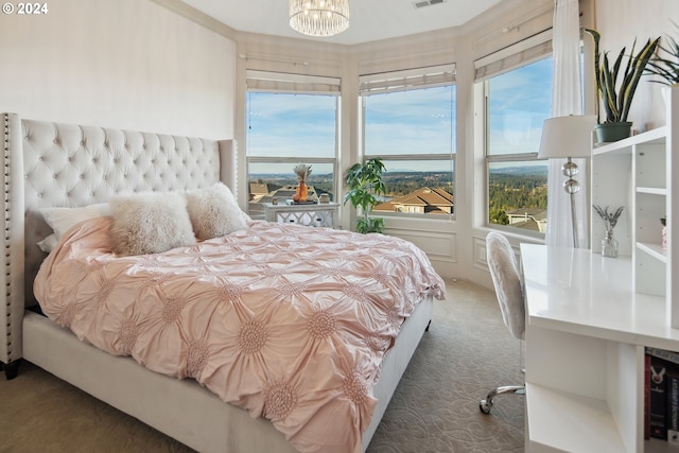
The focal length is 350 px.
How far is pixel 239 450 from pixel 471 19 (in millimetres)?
4452

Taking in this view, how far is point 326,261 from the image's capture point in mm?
1968

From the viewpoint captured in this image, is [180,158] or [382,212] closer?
[180,158]

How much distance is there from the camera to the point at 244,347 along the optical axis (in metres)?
1.28

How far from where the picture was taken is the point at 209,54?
3.77 meters

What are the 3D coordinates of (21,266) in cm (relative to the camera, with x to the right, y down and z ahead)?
(-195, 25, 212)

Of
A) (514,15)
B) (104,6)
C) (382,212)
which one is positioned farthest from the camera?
(382,212)

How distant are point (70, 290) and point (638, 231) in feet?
8.62

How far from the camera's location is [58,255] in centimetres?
201

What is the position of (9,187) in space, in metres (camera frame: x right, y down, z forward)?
(-1.93, -0.23, 2.01)

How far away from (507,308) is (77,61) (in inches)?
134

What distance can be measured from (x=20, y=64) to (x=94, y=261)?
1567 millimetres

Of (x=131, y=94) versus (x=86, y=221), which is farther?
(x=131, y=94)

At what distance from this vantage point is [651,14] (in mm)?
1789

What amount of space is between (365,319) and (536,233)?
2894mm

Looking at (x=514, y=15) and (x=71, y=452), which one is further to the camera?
(x=514, y=15)

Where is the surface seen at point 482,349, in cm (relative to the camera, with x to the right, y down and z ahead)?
(102, 88, 247)

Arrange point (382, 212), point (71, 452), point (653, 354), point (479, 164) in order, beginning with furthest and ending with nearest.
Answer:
point (382, 212), point (479, 164), point (71, 452), point (653, 354)

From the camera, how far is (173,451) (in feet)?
4.99

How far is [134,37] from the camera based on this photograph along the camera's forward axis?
9.91 ft

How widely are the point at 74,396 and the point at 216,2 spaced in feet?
11.5

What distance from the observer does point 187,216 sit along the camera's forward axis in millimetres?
2557

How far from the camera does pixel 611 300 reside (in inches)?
47.7
